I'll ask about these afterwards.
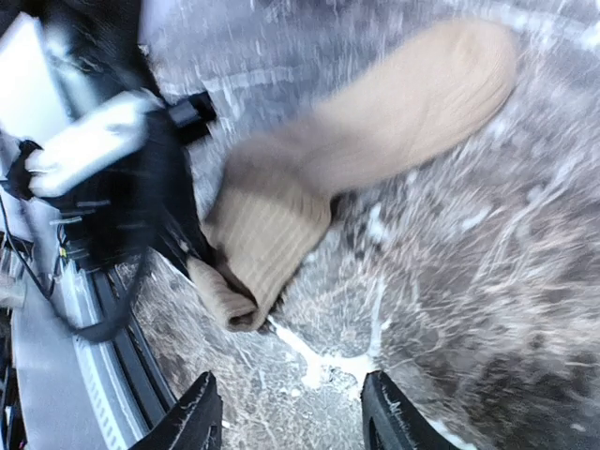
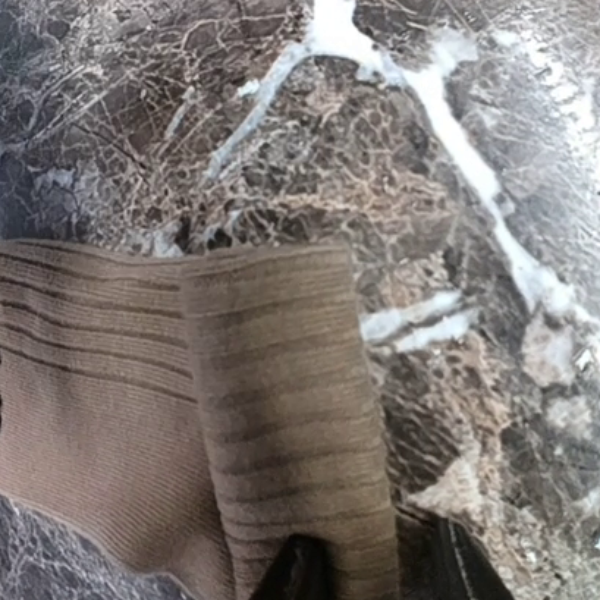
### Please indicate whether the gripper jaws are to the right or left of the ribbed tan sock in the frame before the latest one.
left

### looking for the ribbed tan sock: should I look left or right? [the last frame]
left

